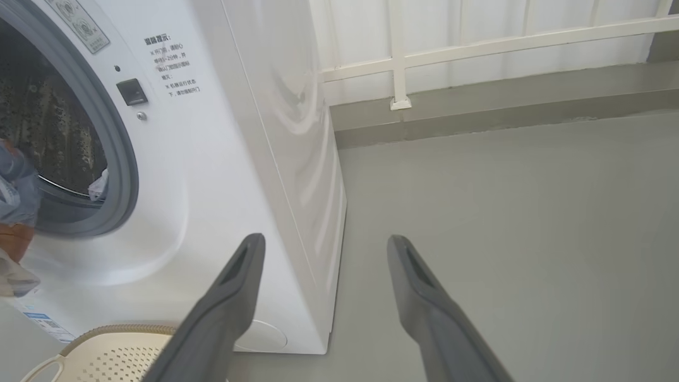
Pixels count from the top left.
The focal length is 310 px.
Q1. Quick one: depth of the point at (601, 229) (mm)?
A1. The camera is 657mm from the point at (601, 229).

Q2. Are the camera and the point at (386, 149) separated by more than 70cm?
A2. Yes.

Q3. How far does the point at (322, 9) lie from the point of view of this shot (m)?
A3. It's about 1.081m away.

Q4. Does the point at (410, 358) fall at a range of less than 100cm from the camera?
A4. Yes.

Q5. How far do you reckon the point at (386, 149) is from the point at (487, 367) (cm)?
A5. The distance is about 109.1cm.

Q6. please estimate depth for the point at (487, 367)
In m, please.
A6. Somewhere near 0.062m.

